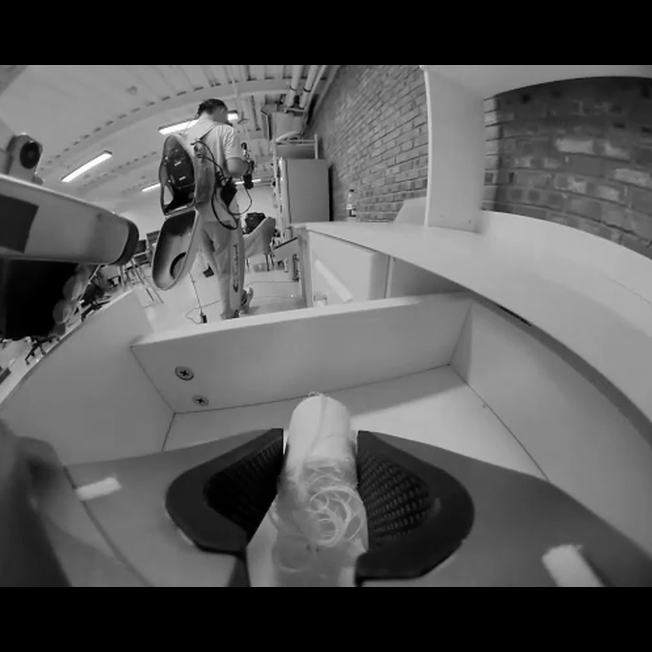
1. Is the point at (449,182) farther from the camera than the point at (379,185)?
No
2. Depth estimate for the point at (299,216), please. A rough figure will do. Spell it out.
Two hundred thirty centimetres
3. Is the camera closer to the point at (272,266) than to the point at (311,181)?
No
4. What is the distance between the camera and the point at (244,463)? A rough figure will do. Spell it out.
Six centimetres
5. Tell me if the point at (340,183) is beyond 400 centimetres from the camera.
No
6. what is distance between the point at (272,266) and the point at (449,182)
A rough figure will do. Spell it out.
Three hundred thirty-six centimetres
